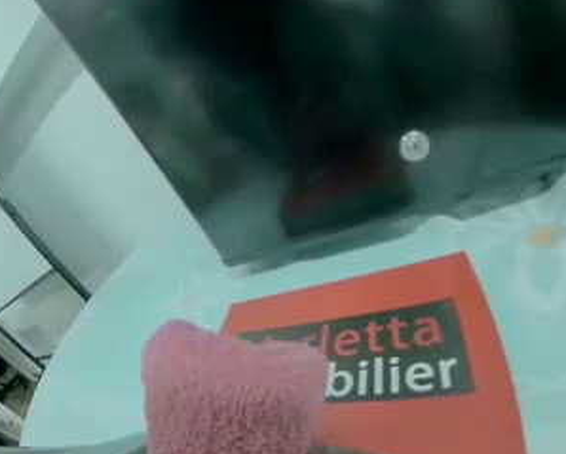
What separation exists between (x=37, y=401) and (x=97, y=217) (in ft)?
2.940

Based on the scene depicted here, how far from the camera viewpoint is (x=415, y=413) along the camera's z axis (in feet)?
0.322

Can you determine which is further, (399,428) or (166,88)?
(166,88)

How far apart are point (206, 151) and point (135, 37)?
0.356 feet

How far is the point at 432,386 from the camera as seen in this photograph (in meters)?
0.105

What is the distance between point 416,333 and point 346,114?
15.2cm

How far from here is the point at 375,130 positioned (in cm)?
21.0

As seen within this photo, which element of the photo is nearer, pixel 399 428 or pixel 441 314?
pixel 399 428

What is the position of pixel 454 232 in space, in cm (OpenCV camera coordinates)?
(13.4, 0.0, 21.9)

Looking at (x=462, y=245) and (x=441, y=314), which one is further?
(x=462, y=245)

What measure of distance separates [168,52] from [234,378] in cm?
23.3

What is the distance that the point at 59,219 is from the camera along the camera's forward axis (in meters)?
1.059

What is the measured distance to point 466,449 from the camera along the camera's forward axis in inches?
3.08

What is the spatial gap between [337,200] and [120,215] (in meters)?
1.018

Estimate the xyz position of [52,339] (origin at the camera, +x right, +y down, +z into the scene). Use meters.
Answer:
(-1.601, 0.734, 1.482)

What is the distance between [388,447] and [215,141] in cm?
23.2

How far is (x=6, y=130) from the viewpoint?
85.4 centimetres

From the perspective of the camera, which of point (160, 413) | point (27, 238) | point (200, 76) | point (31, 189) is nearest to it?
point (160, 413)

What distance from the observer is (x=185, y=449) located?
0.051 metres

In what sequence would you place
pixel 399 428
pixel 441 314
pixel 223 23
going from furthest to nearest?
1. pixel 223 23
2. pixel 441 314
3. pixel 399 428

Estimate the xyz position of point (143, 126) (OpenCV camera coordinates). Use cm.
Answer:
(-11.9, -9.4, 23.5)

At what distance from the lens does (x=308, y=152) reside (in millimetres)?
227

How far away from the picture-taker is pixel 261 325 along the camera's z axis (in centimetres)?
18.2
